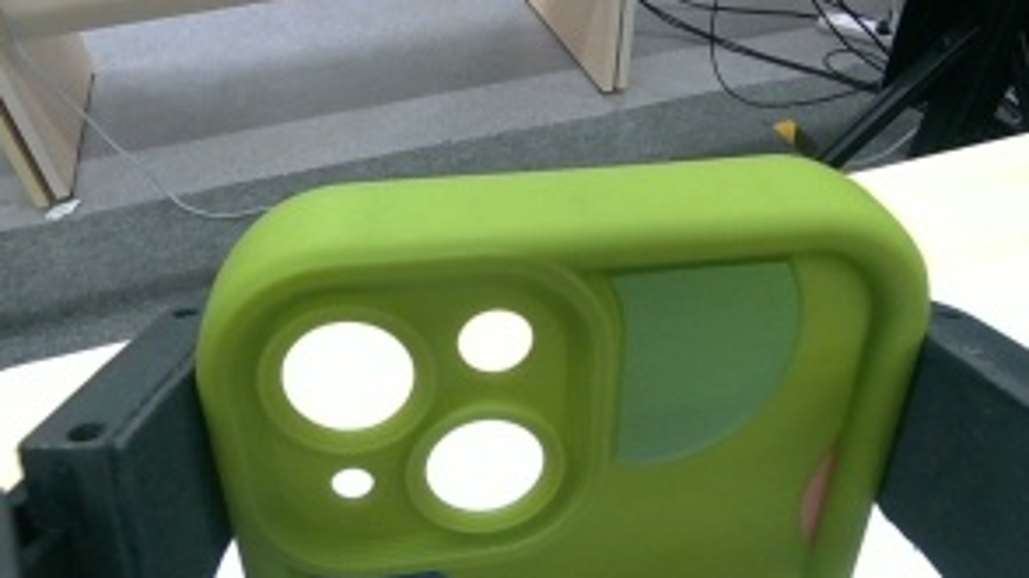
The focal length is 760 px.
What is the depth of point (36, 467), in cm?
6.2
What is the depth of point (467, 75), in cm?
181.6
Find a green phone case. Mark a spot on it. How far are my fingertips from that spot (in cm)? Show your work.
Where the fingertips would meet: pixel (561, 321), depth ~ 11.2 cm
Green phone case: pixel (558, 373), depth ~ 7.0 cm
Ahead = object depth - fingertip depth = 7.0 - 11.2 = -4.2 cm
Right of the fingertips ~ -0.4 cm
Down from the fingertips ~ 0.2 cm
Total distance = sqrt(ahead**2 + right**2 + down**2) = sqrt((-4.2)**2 + (-0.4)**2 + 0.2**2) = 4.2 cm
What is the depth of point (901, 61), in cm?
129.9
